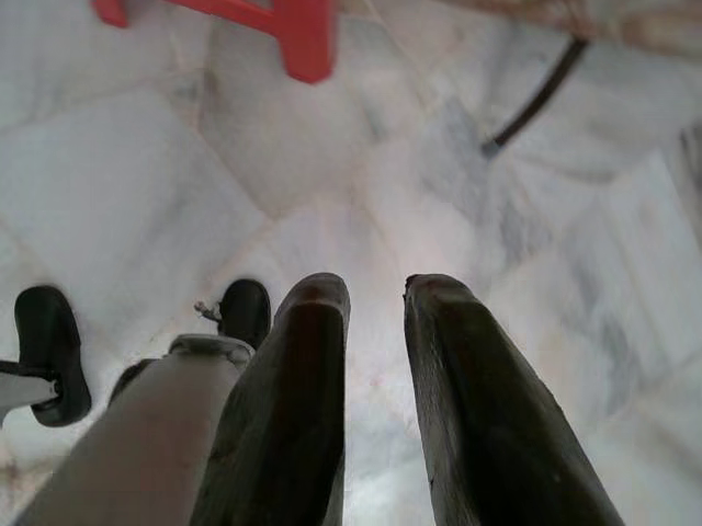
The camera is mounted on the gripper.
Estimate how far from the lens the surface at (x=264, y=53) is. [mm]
635 mm

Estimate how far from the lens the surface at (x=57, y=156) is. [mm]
608 mm

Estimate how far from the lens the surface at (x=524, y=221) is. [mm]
683 mm

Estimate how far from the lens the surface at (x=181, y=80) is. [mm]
623 mm

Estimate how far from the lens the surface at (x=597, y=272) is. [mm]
696 mm

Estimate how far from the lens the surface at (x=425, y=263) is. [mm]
669 mm

